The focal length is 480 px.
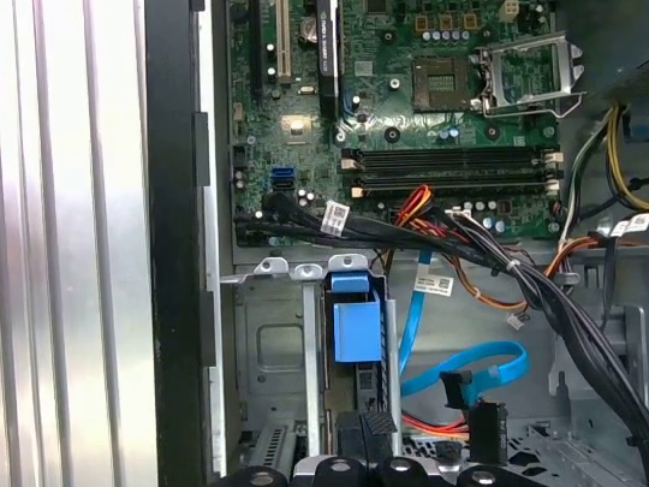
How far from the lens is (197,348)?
0.645 ft

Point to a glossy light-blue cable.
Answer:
(412,322)

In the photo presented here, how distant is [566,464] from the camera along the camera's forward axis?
0.987ft

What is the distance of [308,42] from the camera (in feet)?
1.160

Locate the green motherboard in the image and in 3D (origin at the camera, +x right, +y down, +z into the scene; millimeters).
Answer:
[429,112], at (79, -98, 359)

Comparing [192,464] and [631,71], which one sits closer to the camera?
[192,464]

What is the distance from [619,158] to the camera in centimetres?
36.7

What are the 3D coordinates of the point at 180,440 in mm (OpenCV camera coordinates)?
(-59, 81, 194)

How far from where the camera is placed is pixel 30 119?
37.7 cm

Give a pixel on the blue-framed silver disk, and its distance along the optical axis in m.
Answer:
(356, 324), 0.213 m

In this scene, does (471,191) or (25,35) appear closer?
(471,191)

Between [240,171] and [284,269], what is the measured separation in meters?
0.161

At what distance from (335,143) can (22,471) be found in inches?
13.83

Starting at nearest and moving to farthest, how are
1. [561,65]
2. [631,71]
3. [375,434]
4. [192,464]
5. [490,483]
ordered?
[490,483], [375,434], [192,464], [631,71], [561,65]

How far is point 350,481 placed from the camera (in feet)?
0.345

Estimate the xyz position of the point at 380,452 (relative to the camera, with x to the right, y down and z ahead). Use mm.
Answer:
(17, 63, 142)

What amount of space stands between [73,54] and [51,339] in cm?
22.6

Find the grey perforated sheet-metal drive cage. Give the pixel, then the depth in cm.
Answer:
(265, 340), 36.6 cm

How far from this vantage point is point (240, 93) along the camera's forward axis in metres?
0.359

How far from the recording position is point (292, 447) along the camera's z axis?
0.305 metres

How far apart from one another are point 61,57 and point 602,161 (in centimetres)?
43.2
